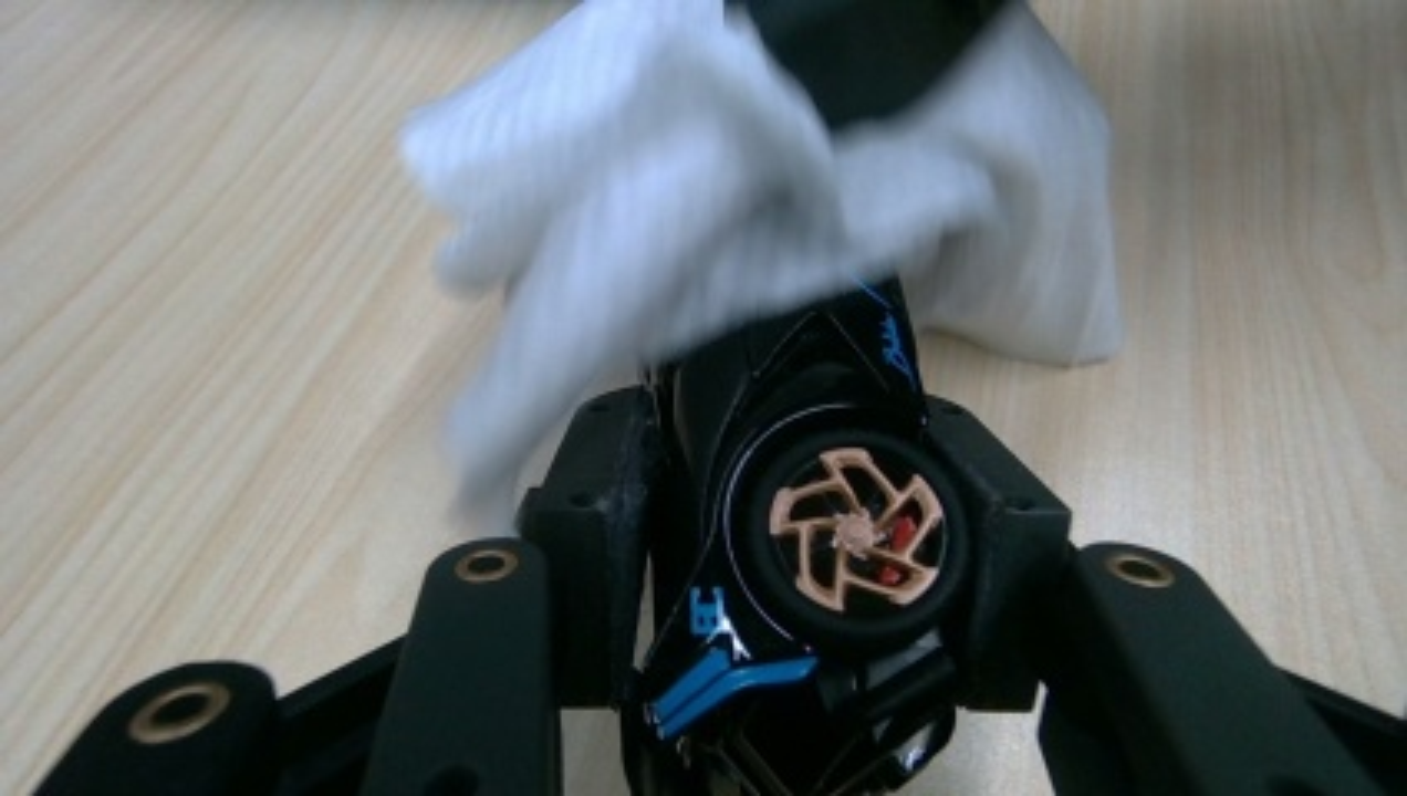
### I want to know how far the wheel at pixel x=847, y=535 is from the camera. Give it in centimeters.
7.4 centimeters

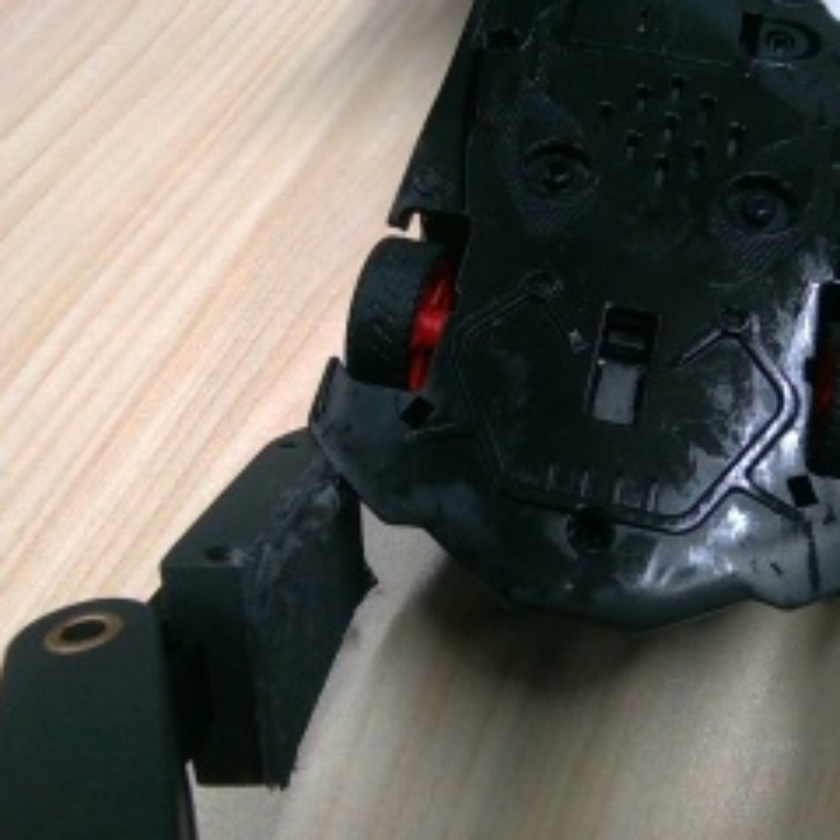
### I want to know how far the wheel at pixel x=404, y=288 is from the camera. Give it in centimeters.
8.3 centimeters

